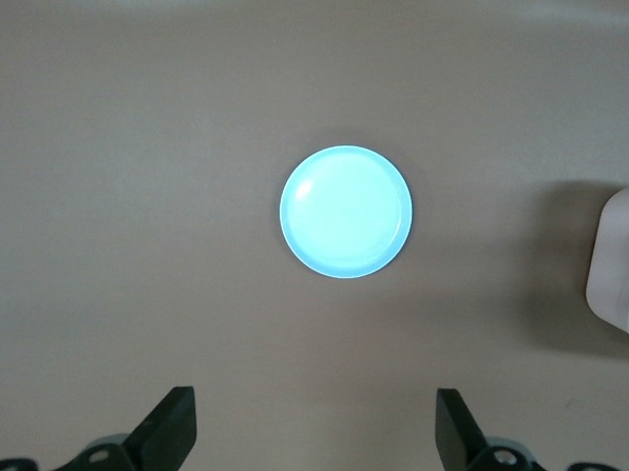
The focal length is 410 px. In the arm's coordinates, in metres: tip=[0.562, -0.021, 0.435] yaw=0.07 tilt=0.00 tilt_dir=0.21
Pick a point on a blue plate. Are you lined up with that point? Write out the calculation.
Blue plate: at (345, 210)
Spot straight below the gripper: (333, 275)
Error right in the image ≈ 0.019 m
Error up in the image ≈ 0.092 m
Image right, in the arm's axes = (cos(yaw), sin(yaw)) = (cos(0.07), sin(0.07)) = (0.998, 0.070)
Image up, in the arm's axes = (-sin(yaw), cos(yaw)) = (-0.070, 0.998)
Move = error right * image right + error up * image up = 0.019 * (0.998, 0.070) + 0.092 * (-0.070, 0.998) = (0.013, 0.093) m
Goal = tip + move = (0.562, -0.021) + (0.013, 0.093) = (0.575, 0.072) m
Length of the move = sqrt(0.013^2 + 0.093^2) = 0.094 m
Lined up (within 0.02 m)? 0.094 >= 0.02, so no
